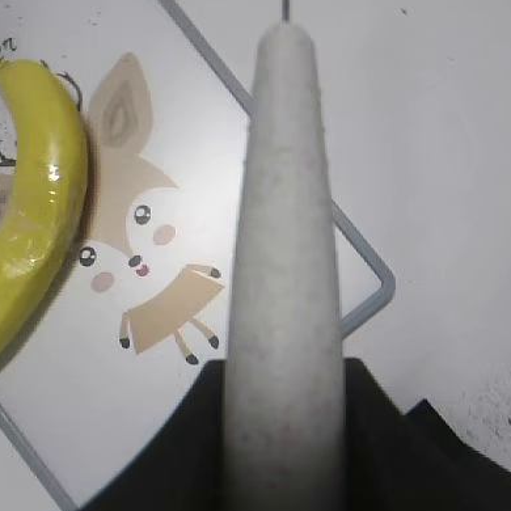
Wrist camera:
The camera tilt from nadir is 7°.
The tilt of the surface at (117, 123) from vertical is 89°.
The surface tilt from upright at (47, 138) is 79°.
